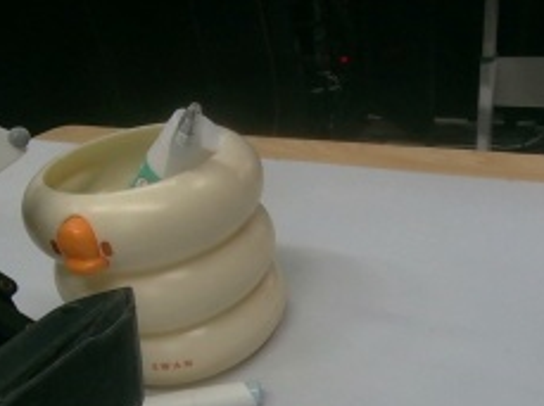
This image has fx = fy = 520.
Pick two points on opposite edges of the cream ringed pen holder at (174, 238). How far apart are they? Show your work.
Physical span: about 12.7 cm
Opposite edges: (115, 137), (229, 366)
Span in the image = sqrt((229 - 115)^2 + (366 - 137)^2) = 256 px
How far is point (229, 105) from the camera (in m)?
1.653
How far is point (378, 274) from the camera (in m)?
0.304
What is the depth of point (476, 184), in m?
0.384
